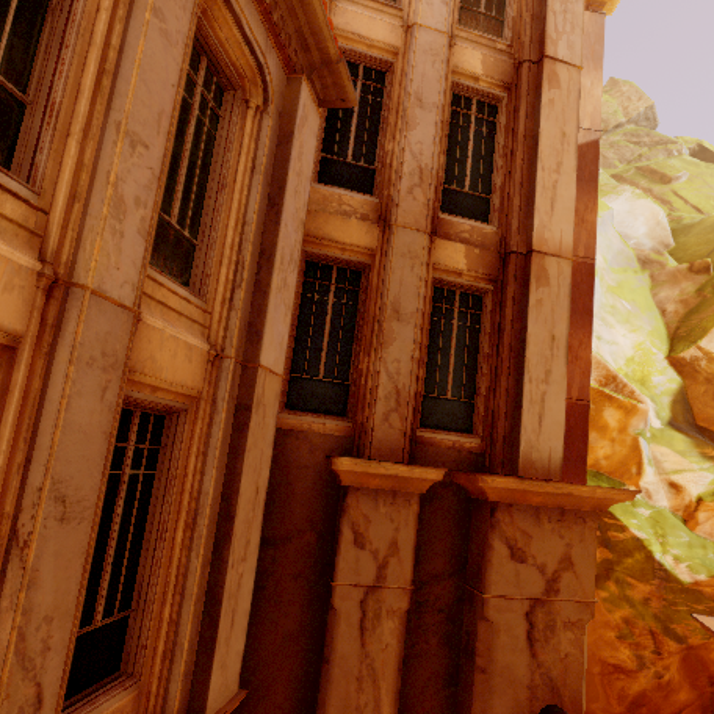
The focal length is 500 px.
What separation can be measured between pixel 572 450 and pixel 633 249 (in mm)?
14632

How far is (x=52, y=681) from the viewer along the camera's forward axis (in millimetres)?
3488

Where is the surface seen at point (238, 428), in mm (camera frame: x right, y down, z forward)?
(-1354, 835, 5823)

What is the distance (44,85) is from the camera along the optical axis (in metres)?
3.68

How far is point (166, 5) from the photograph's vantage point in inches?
170

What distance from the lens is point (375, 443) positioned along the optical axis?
25.2 ft

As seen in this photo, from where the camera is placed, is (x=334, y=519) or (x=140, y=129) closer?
(x=140, y=129)

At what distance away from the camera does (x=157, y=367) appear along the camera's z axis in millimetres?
4697

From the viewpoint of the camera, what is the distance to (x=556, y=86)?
9369 millimetres

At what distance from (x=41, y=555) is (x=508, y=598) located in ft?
20.6

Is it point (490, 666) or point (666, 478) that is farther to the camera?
point (666, 478)

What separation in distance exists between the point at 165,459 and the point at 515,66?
30.8ft

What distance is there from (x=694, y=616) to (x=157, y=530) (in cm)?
683

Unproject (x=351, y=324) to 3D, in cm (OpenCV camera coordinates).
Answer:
(-7, -52, 840)

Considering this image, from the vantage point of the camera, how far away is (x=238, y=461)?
18.8ft

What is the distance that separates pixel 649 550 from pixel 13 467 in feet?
50.7

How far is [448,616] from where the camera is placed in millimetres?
7653

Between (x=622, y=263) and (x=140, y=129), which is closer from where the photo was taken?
(x=140, y=129)

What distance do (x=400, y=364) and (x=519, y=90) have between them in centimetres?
588

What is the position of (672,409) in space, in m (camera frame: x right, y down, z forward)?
(11.24, 1.89, 17.32)

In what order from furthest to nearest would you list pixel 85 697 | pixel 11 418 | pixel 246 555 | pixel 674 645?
pixel 674 645
pixel 246 555
pixel 85 697
pixel 11 418

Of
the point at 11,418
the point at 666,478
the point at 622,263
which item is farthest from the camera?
the point at 622,263

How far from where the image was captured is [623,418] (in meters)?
15.6
